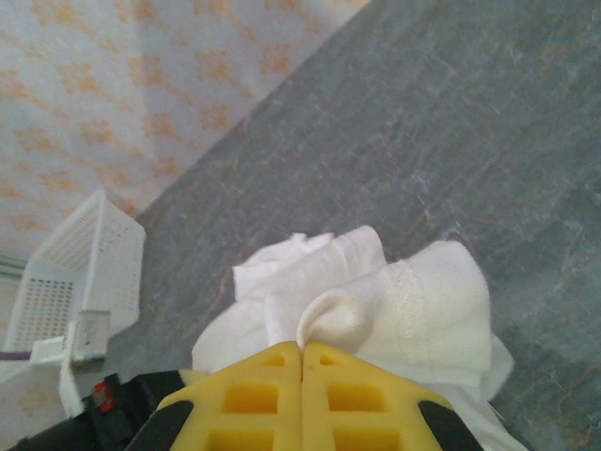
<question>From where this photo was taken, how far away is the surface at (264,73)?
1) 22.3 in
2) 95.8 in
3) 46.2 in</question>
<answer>1</answer>
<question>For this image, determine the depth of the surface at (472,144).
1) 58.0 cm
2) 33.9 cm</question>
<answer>2</answer>
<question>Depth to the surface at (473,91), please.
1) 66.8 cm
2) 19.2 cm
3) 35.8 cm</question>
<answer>3</answer>
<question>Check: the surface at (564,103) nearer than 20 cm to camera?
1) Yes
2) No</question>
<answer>2</answer>
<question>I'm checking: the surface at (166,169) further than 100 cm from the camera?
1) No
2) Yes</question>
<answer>1</answer>
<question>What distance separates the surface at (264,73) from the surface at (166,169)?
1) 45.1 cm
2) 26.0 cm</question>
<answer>2</answer>
